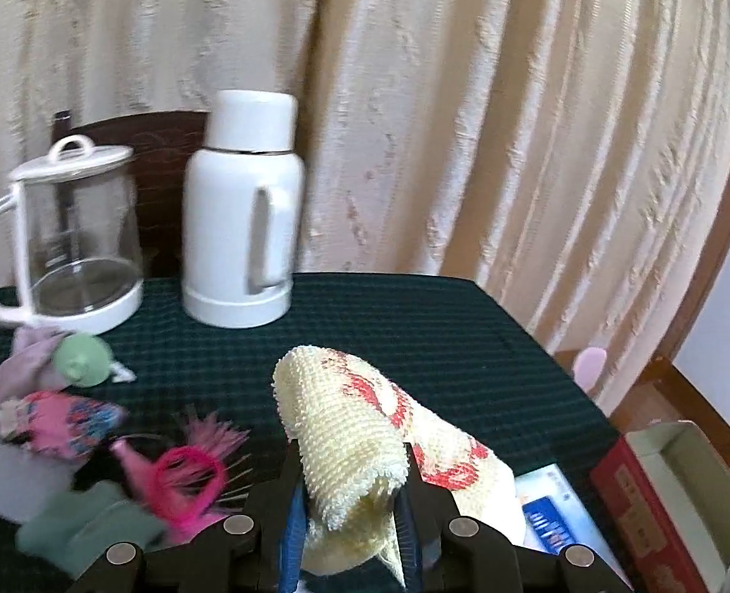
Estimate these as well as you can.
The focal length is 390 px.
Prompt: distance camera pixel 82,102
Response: about 17.5 inches

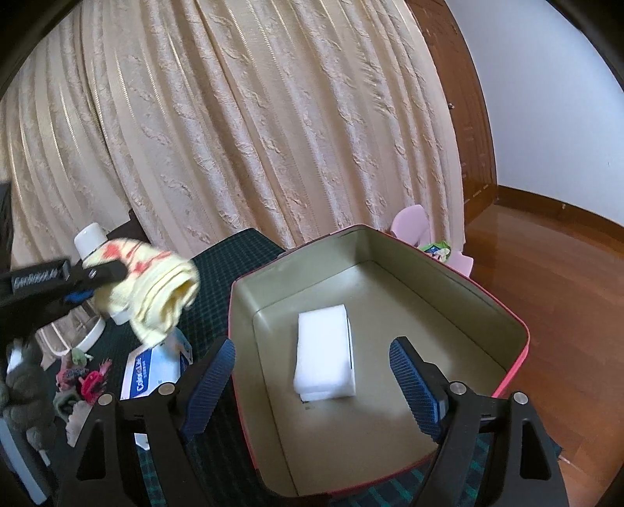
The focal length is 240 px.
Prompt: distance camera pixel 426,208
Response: about 43.1 inches

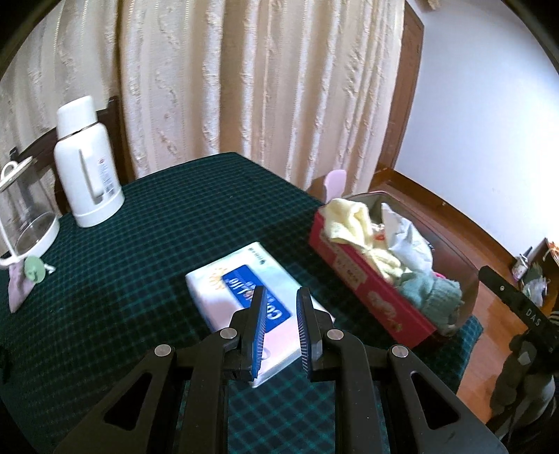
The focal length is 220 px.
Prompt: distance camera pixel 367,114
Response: about 41.6 inches

